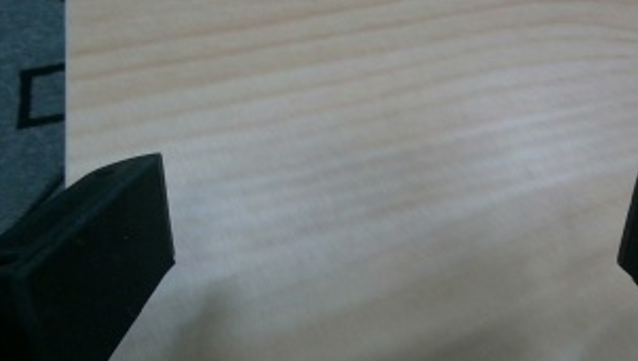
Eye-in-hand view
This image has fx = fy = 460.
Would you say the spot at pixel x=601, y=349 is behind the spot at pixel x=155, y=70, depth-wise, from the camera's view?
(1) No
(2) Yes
1
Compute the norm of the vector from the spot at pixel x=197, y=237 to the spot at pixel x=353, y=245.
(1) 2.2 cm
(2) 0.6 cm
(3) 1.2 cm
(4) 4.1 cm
4
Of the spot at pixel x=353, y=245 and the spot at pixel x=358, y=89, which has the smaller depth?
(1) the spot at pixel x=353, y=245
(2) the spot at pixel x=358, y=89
1
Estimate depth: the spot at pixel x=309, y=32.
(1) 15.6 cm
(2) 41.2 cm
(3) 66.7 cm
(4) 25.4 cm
1
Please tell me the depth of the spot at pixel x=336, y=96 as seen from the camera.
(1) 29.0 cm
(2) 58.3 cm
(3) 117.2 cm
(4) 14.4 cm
4
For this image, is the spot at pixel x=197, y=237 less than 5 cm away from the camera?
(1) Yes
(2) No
2
